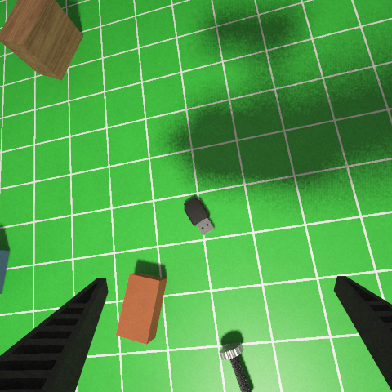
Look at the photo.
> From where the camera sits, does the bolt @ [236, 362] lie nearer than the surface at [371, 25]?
yes
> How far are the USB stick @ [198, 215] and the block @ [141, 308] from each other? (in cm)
9.2 centimetres
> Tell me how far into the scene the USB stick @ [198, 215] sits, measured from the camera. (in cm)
25.5 centimetres
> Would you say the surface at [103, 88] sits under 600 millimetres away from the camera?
yes
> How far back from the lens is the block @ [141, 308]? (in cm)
23.5 centimetres
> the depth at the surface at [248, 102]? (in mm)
277 millimetres
